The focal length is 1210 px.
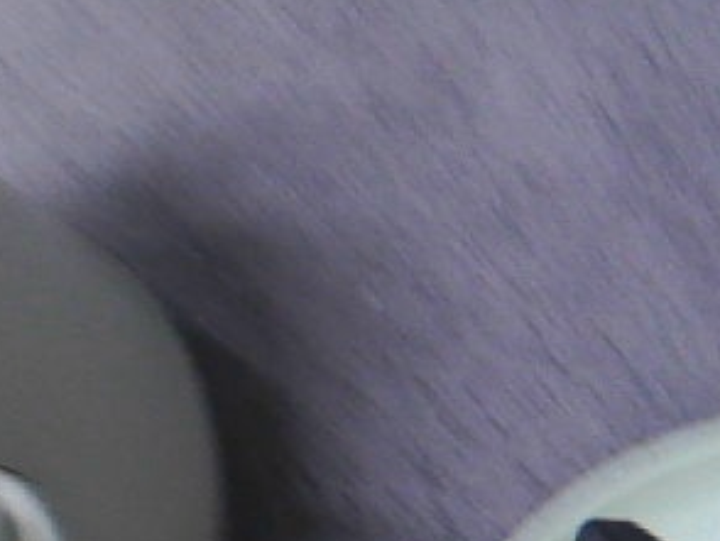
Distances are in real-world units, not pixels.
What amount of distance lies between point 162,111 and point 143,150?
0.02 meters

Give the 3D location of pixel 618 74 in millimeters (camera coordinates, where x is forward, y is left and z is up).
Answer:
(410, -83, 64)

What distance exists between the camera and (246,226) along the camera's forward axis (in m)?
0.45

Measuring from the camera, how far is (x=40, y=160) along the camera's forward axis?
520mm

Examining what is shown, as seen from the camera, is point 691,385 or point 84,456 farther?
point 691,385

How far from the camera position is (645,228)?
14.84 inches

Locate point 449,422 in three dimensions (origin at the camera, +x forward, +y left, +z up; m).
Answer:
(0.372, -0.027, -0.046)

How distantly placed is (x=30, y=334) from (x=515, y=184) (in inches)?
7.20

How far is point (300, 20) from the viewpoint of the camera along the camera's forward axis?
1.611ft

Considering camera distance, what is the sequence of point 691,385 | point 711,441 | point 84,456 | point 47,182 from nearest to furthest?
point 84,456, point 711,441, point 691,385, point 47,182

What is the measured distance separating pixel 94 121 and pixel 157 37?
46 mm

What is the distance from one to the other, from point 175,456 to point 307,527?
0.232ft

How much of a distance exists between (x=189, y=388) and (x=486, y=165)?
13.5 centimetres

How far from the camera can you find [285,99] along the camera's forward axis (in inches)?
18.61

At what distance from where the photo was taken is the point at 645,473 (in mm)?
311

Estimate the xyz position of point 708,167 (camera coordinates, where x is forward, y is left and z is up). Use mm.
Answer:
(378, -103, 30)

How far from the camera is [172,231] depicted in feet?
1.52

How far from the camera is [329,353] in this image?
15.88 inches

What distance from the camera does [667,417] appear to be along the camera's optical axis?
1.126 ft

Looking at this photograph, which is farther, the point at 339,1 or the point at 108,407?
the point at 339,1

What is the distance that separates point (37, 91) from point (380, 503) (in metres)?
0.28

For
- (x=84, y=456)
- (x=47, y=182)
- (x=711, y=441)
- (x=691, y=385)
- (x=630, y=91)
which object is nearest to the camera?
(x=84, y=456)

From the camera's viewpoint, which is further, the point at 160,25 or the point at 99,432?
the point at 160,25
